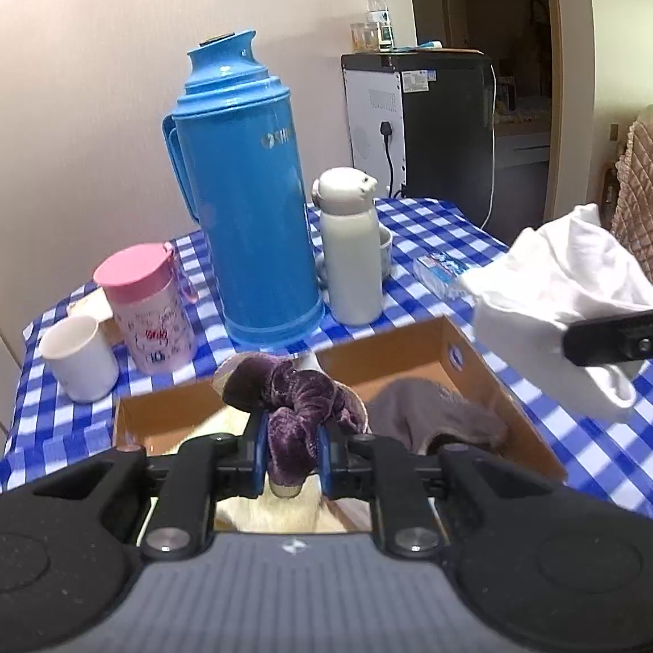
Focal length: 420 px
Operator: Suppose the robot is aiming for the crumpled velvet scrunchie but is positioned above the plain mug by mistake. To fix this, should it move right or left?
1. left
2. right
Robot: 2
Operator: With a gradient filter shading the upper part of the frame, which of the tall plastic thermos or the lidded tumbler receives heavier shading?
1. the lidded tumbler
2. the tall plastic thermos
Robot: 2
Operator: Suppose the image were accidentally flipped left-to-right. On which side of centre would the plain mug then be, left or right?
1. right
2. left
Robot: 1
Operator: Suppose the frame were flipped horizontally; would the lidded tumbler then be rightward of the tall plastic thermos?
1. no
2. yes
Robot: 2
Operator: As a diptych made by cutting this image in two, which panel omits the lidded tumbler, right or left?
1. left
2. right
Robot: 2
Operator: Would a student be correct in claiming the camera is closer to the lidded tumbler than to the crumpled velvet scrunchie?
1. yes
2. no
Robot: 2
